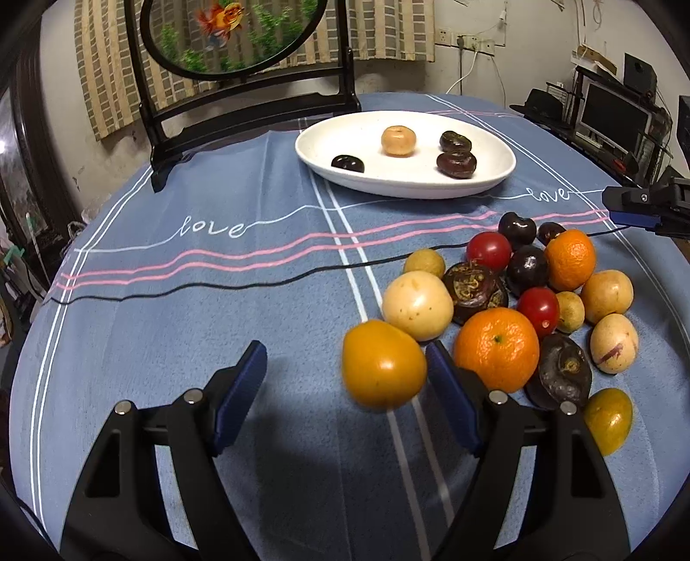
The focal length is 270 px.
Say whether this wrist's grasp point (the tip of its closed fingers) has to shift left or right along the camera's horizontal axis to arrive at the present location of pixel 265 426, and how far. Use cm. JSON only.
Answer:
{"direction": "left", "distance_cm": 3.8}

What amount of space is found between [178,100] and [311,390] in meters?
1.069

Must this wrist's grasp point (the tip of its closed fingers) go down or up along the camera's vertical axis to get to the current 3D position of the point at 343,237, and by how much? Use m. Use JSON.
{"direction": "up", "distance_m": 0.062}

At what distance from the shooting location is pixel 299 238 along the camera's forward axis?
0.199 meters

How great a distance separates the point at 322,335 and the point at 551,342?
0.128m

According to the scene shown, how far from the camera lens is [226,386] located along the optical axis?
0.080 metres

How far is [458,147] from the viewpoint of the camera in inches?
10.86

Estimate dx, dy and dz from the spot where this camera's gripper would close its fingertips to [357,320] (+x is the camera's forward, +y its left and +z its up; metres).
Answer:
(0.020, -0.008, 0.008)

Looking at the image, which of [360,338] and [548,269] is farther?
[548,269]

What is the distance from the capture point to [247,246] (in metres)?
0.198

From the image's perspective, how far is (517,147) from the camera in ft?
1.003

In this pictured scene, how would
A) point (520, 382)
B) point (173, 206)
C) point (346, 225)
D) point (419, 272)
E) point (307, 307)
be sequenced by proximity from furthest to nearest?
point (173, 206) > point (346, 225) > point (307, 307) > point (419, 272) > point (520, 382)

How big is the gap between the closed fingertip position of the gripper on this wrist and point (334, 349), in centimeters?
1.1

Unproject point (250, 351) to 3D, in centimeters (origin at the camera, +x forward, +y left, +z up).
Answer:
(10.4, 4.0, -3.3)

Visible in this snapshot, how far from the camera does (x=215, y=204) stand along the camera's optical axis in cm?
24.6

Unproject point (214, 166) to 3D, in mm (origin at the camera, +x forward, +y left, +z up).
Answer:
(322, 184, 152)

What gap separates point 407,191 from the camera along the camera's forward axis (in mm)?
199

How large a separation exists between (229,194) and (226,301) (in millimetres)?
148

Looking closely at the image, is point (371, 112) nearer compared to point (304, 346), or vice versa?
point (304, 346)

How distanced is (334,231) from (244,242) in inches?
2.86

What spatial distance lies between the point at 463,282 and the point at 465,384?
0.075 m

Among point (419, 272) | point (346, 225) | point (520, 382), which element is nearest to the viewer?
point (520, 382)

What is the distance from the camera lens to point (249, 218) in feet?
0.731

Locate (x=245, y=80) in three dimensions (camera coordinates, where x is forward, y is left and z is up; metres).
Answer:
(0.318, 0.158, 0.306)

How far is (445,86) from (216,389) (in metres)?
1.302

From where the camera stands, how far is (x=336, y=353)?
137 mm

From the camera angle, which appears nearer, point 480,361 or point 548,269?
point 480,361
